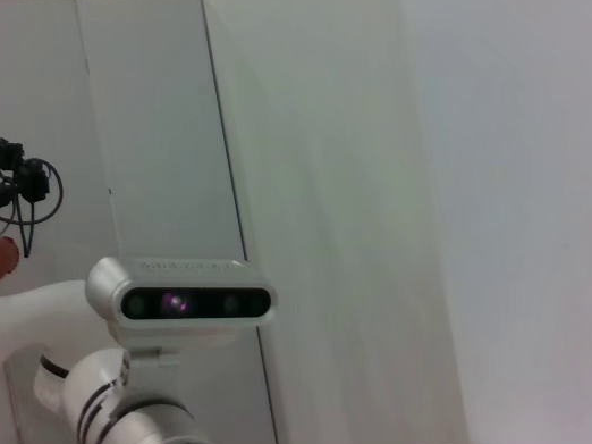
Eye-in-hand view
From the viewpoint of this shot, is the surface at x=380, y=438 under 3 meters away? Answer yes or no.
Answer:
yes
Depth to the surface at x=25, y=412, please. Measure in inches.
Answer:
67.1 inches
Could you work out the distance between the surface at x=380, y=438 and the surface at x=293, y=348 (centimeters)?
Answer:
38.6 centimeters
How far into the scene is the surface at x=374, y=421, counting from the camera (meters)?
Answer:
1.291 meters
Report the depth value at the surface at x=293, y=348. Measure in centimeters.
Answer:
161.7 centimeters
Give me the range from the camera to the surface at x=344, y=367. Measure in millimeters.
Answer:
1377 millimeters
